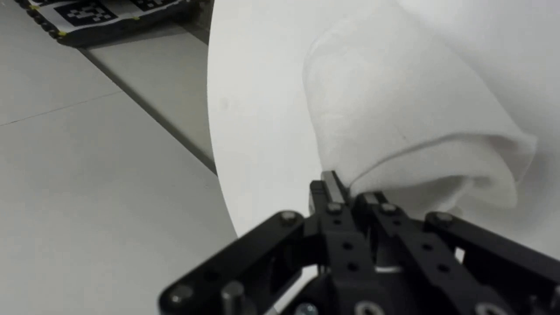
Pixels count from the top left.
The point at <543, 226> has a depth from the camera of 9.8 inches.
From the camera's viewpoint, the closer of the point at <271, 15> and the point at <202, 225> is the point at <271, 15>.
Measured from the camera, the point at <247, 126> is 19.5 inches away.
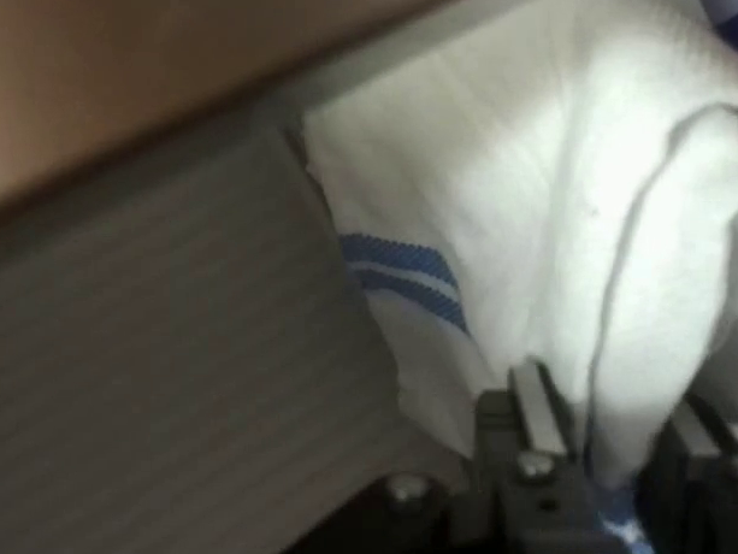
The point at <279, 331> has a depth from the camera of 14.1 inches.
From the camera's viewpoint, the closer of the point at <384, 51> and the point at <547, 219> is the point at <384, 51>.
Measured from the camera, the point at <198, 136> is 2.9 inches away.
